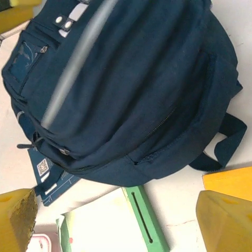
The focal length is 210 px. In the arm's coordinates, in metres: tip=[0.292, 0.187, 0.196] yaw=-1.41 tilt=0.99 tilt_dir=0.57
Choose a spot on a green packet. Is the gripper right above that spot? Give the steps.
Green packet: at (119, 220)
Where the gripper would land: (197, 208)
Error right in the picture ≈ -0.096 m
Error up in the picture ≈ -0.015 m
Picture right, in the arm's axes = (cos(yaw), sin(yaw)) = (cos(-1.41), sin(-1.41)) = (0.160, -0.987)
Picture up, in the arm's axes = (-sin(yaw), cos(yaw)) = (0.987, 0.160)
Move = error right × picture right + error up × picture up = -0.096 × (0.160, -0.987) + (-0.015) × (0.987, 0.160) = (-0.030, 0.092) m
Target = tip + move = (0.292, 0.187) + (-0.030, 0.092) = (0.262, 0.279) m
Distance to move = √((-0.030)² + 0.092²) = 0.097 m
Lined up (within 0.02 m)? 0.097 ≥ 0.02, so no
